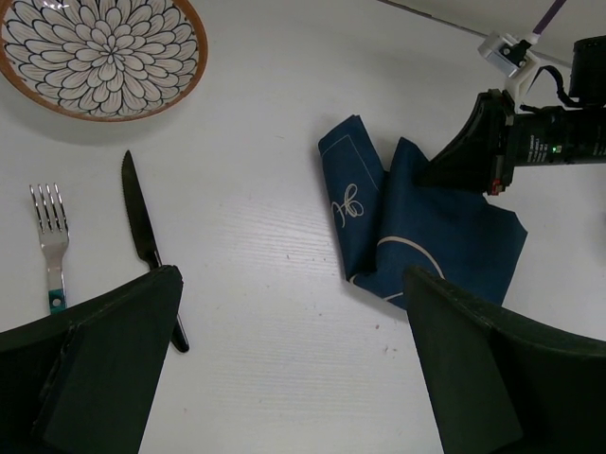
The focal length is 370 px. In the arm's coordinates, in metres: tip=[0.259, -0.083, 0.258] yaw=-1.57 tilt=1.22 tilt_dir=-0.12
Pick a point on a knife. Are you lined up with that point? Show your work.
Knife: pixel (142, 227)
Going straight down, the gripper lands at: (227, 320)
Gap right in the picture ≈ -0.090 m
Gap up in the picture ≈ 0.090 m
Picture right, in the arm's axes = (cos(yaw), sin(yaw)) = (cos(-1.57), sin(-1.57)) = (0.001, -1.000)
Picture up, in the arm's axes = (-sin(yaw), cos(yaw)) = (1.000, 0.001)
Move = gap right × picture right + gap up × picture up = -0.090 × (0.001, -1.000) + 0.090 × (1.000, 0.001) = (0.090, 0.090) m
Goal = tip + move = (0.259, -0.083) + (0.090, 0.090) = (0.349, 0.007) m
Length of the move = √(0.090² + 0.090²) = 0.127 m
Lined up (within 0.02 m)? 0.127 ≥ 0.02, so no
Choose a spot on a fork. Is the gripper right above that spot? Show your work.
Fork: pixel (52, 236)
Going straight down, the gripper lands at: (227, 320)
Gap right in the picture ≈ -0.168 m
Gap up in the picture ≈ 0.073 m
Picture right, in the arm's axes = (cos(yaw), sin(yaw)) = (cos(-1.57), sin(-1.57)) = (0.001, -1.000)
Picture up, in the arm's axes = (-sin(yaw), cos(yaw)) = (1.000, 0.001)
Move = gap right × picture right + gap up × picture up = -0.168 × (0.001, -1.000) + 0.073 × (1.000, 0.001) = (0.073, 0.168) m
Goal = tip + move = (0.259, -0.083) + (0.073, 0.168) = (0.332, 0.085) m
Length of the move = √(0.073² + 0.168²) = 0.183 m
Lined up (within 0.02 m)? 0.183 ≥ 0.02, so no
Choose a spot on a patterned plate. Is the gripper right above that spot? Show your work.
Patterned plate: pixel (99, 52)
Going straight down, the gripper lands at: (227, 320)
Gap right in the picture ≈ -0.156 m
Gap up in the picture ≈ 0.282 m
Picture right, in the arm's axes = (cos(yaw), sin(yaw)) = (cos(-1.57), sin(-1.57)) = (0.001, -1.000)
Picture up, in the arm's axes = (-sin(yaw), cos(yaw)) = (1.000, 0.001)
Move = gap right × picture right + gap up × picture up = -0.156 × (0.001, -1.000) + 0.282 × (1.000, 0.001) = (0.282, 0.156) m
Goal = tip + move = (0.259, -0.083) + (0.282, 0.156) = (0.541, 0.073) m
Length of the move = √(0.282² + 0.156²) = 0.322 m
Lined up (within 0.02 m)? 0.322 ≥ 0.02, so no
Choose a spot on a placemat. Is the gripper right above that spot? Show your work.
Placemat: pixel (417, 227)
Going straight down, the gripper lands at: (227, 320)
Gap right in the picture ≈ 0.211 m
Gap up in the picture ≈ 0.109 m
Picture right, in the arm's axes = (cos(yaw), sin(yaw)) = (cos(-1.57), sin(-1.57)) = (0.001, -1.000)
Picture up, in the arm's axes = (-sin(yaw), cos(yaw)) = (1.000, 0.001)
Move = gap right × picture right + gap up × picture up = 0.211 × (0.001, -1.000) + 0.109 × (1.000, 0.001) = (0.109, -0.211) m
Goal = tip + move = (0.259, -0.083) + (0.109, -0.211) = (0.368, -0.294) m
Length of the move = √(0.109² + (-0.211)²) = 0.237 m
Lined up (within 0.02 m)? 0.237 ≥ 0.02, so no
